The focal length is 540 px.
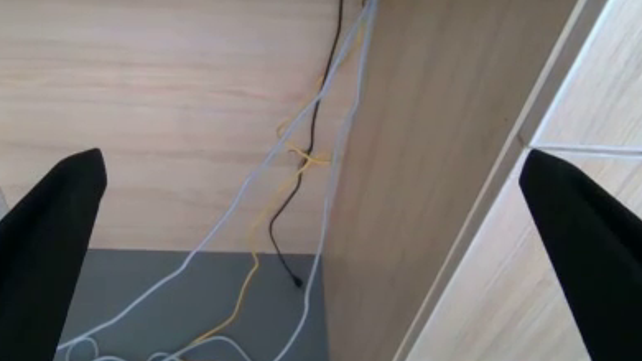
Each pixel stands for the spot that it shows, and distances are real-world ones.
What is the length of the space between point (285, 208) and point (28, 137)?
548 mm

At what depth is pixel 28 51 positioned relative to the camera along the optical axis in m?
0.911

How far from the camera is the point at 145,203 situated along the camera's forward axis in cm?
119.6

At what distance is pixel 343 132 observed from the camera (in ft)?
3.514

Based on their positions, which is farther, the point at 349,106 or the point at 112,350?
the point at 112,350

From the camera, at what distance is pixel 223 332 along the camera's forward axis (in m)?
1.193

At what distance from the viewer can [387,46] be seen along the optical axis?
808mm

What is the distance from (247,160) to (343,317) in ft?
1.189

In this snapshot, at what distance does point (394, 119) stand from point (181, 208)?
24.49 inches

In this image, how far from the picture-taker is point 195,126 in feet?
3.432

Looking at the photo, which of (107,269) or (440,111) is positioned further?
(107,269)

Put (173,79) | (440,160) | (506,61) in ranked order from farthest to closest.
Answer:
1. (173,79)
2. (440,160)
3. (506,61)

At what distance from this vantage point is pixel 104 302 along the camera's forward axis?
1.211 metres

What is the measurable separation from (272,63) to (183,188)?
14.67 inches

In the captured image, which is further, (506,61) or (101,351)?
(101,351)

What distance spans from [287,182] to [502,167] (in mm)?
751

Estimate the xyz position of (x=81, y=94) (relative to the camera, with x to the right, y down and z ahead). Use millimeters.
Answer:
(-435, -156, 979)

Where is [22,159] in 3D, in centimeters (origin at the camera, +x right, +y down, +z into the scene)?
(-60.6, -4.3, 108.2)

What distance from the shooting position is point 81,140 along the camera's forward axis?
3.480 ft

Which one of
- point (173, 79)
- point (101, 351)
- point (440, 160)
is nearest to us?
point (440, 160)

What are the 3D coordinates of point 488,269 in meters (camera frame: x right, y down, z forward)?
(0.151, 0.081, 0.506)

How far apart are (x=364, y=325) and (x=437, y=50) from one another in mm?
459

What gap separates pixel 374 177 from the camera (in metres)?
0.860
